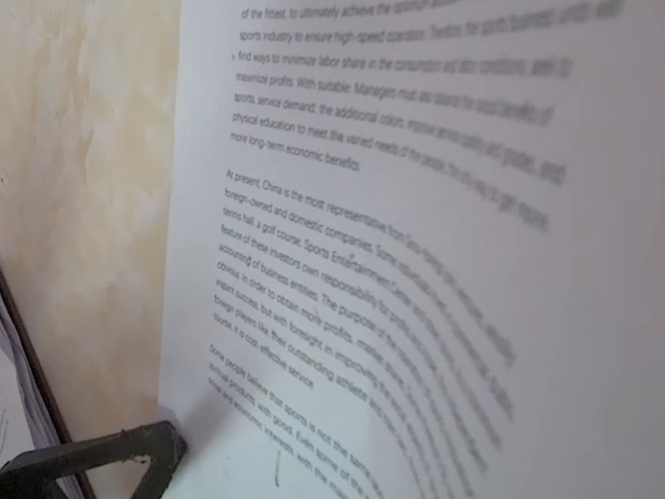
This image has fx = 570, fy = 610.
For the log: distance between the point at column 466, row 42 and the point at column 616, row 347 in cm? Tell me briefly. Estimated: 7.2 cm.
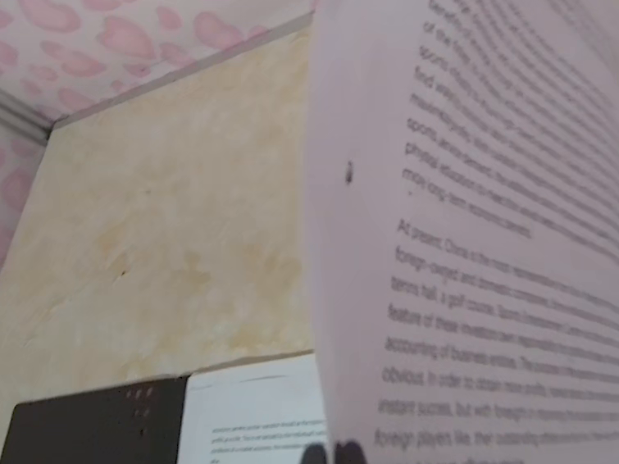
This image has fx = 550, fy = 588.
For the log: distance between the point at column 260, row 378 and the point at column 65, row 43 in cm? Tell me briefly. Estimated: 49.7 cm.
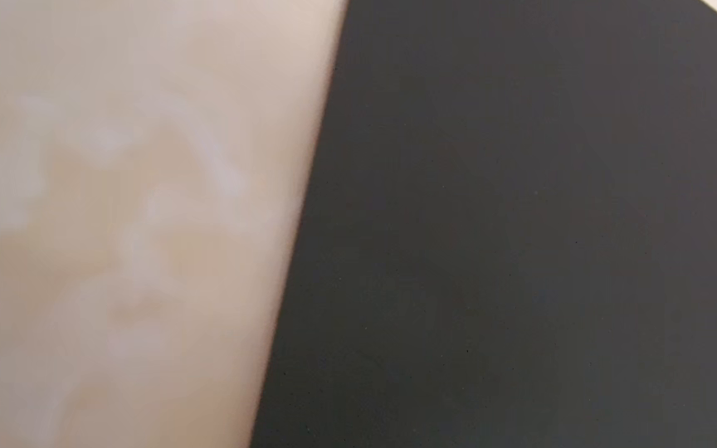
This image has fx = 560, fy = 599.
For the log: distance between the point at column 365, row 70 and the point at column 58, row 107 in cm? Tell me briefly. Estimated: 5.3 cm.
